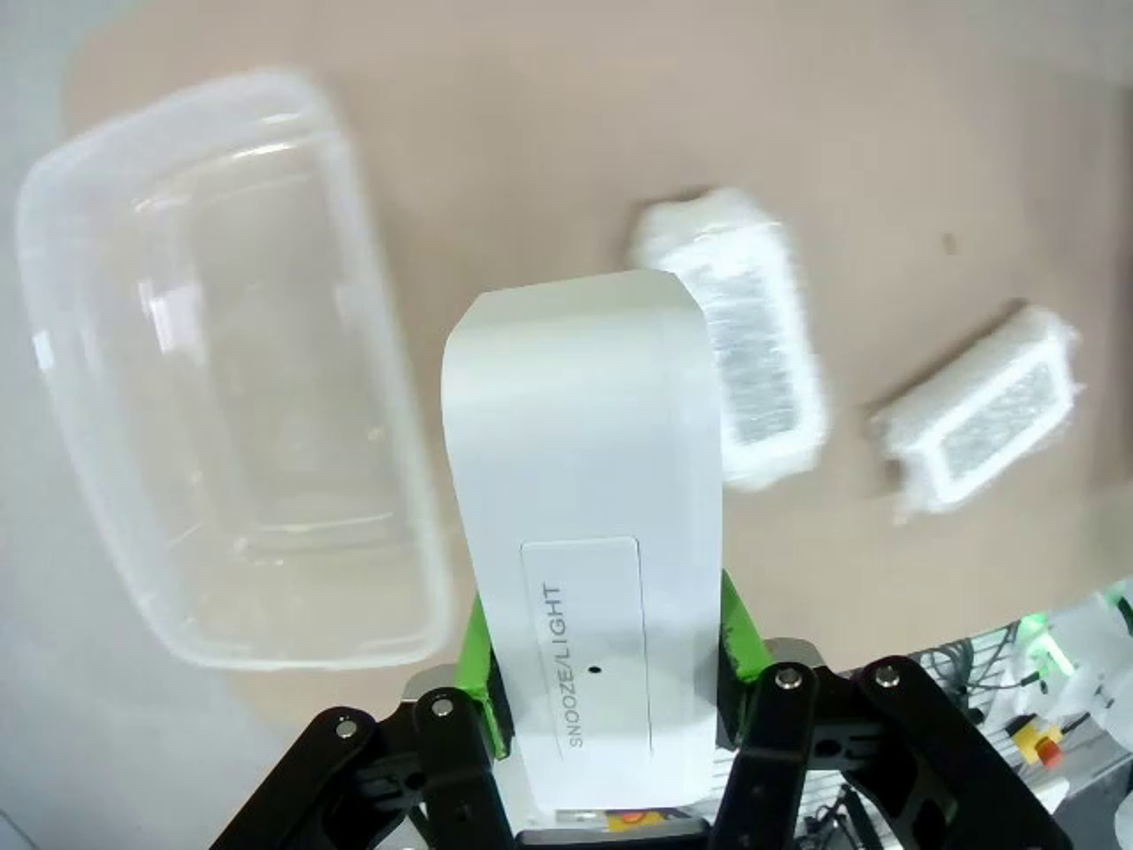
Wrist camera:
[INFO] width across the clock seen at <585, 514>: 44 mm
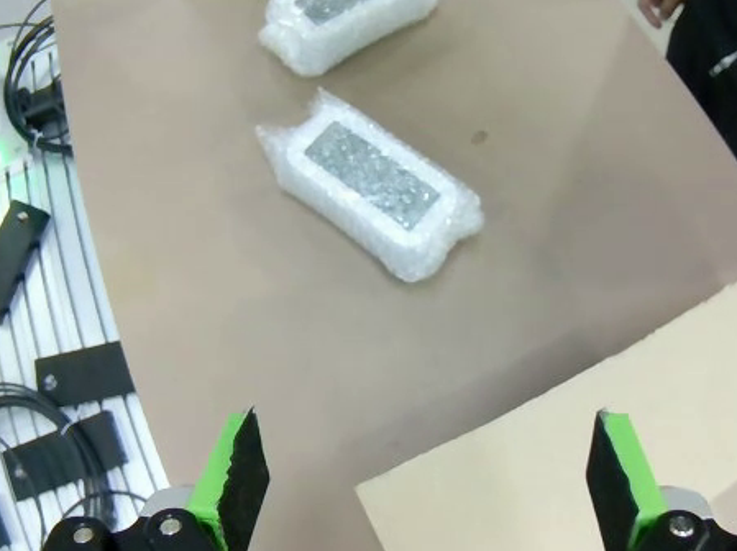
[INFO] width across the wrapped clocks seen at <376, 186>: 82 mm
